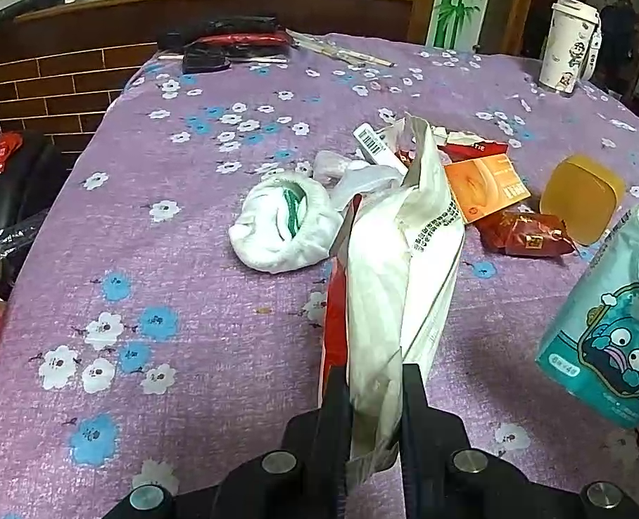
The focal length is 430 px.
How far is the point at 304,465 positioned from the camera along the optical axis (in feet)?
0.261

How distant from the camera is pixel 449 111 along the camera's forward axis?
50.2cm

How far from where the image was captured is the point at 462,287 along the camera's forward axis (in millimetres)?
270

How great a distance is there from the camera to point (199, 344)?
225 millimetres

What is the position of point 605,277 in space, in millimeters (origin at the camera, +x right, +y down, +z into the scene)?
(96, 6, 123)

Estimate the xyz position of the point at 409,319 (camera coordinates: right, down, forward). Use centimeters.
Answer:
(2.7, 1.8, 12.9)

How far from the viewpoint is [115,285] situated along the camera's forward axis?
250 mm

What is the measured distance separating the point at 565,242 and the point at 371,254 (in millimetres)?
225

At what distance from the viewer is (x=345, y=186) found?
0.879 ft

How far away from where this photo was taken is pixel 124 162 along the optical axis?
0.357 metres

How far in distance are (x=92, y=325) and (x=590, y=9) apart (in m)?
0.831

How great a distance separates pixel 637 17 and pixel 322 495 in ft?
10.989

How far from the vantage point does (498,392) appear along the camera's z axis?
21.2 centimetres

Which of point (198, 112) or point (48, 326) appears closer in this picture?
point (48, 326)

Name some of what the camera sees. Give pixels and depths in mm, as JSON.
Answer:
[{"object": "white crumpled wrapper bag", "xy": [406, 255], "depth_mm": 123}, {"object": "purple flowered tablecloth", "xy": [209, 304], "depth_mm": 247}]

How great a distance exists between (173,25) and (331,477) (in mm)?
942

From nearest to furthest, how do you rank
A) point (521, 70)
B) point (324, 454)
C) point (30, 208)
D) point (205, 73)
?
point (324, 454)
point (205, 73)
point (521, 70)
point (30, 208)

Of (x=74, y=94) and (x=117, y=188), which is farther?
(x=74, y=94)
